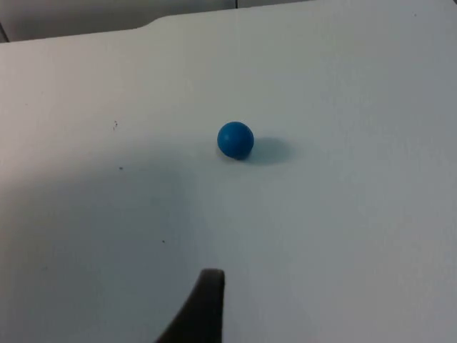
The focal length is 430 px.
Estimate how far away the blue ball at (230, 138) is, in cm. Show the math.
Actual size ~ 4.4 cm
Edge pixels: (217, 133), (253, 146)
Size in pixels = sqrt((253 - 217)**2 + (146 - 133)**2) = 38 px
Distance from the camera = focal length * actual size / size in pixels = 430 * 4.4 / 38 = 49.8 cm
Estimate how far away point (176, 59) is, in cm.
66.0
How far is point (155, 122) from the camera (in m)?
0.57
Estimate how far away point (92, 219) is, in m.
0.48
